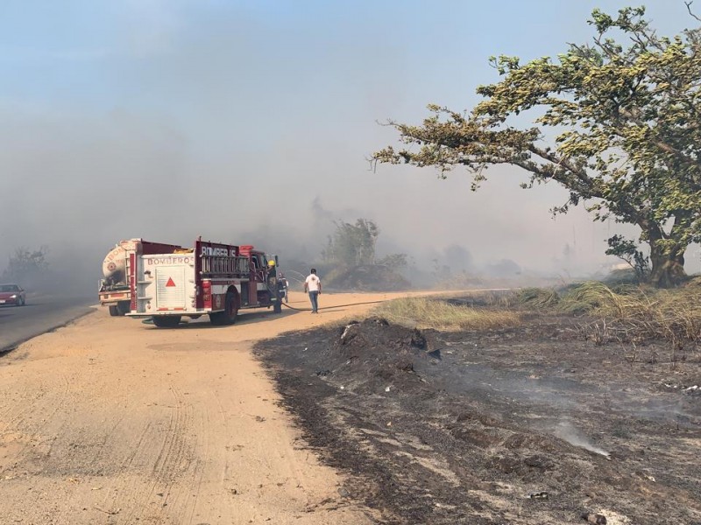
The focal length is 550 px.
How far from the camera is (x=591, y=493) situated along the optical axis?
4.20 m

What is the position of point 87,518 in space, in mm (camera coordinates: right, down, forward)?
(-1855, 1806, 3848)

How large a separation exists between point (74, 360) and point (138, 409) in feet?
15.4

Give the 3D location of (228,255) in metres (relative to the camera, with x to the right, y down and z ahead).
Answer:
(-4.41, -0.27, 19.72)

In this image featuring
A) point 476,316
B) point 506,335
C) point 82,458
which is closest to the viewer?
point 82,458

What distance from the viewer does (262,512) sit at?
13.1 feet

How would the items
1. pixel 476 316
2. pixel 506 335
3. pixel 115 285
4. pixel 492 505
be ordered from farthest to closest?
pixel 115 285 → pixel 476 316 → pixel 506 335 → pixel 492 505

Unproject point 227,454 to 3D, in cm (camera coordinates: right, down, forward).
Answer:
(-121, 189, 536)

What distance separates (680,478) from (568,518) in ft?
4.80

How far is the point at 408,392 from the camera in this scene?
25.7 feet

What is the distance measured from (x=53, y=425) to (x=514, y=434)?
5176mm

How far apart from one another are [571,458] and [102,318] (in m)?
21.6

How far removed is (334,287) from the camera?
5666 cm

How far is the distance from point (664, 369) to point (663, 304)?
16.1 feet

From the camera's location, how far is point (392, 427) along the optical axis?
6.36m

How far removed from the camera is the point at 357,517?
3881mm

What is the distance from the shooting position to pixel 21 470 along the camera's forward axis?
489 cm

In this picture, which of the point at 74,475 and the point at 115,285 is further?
the point at 115,285

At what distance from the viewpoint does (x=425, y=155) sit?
18.3 m

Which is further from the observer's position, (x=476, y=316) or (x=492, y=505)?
(x=476, y=316)

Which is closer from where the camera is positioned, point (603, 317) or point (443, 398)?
point (443, 398)

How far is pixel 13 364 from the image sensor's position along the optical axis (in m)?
10.8

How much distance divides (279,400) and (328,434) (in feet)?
6.11
